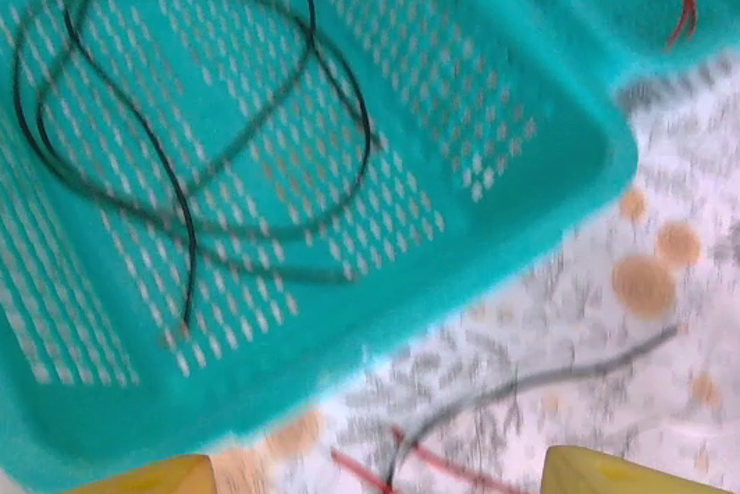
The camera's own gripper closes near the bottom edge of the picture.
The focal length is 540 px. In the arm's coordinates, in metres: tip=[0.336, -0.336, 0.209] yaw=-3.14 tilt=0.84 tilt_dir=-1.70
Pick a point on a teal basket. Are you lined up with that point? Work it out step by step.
Teal basket: at (437, 205)
Spot straight below the gripper: (324, 490)
Offset right in the picture: about 0.063 m
Offset up in the picture: about 0.157 m
Picture right, in the arm's axes = (cos(yaw), sin(yaw)) = (cos(-3.14), sin(-3.14)) = (-1.000, -0.002)
Picture up, in the arm's axes = (-sin(yaw), cos(yaw)) = (0.002, -1.000)
Move = offset right * picture right + offset up * picture up = 0.063 * (-1.000, -0.002) + 0.157 * (0.002, -1.000) = (-0.063, -0.157) m
New position = tip + move = (0.336, -0.336) + (-0.063, -0.157) = (0.273, -0.493) m
Length of the move = sqrt((-0.063)^2 + (-0.157)^2) = 0.169 m
Lined up (within 0.02 m)? 0.169 >= 0.02, so no
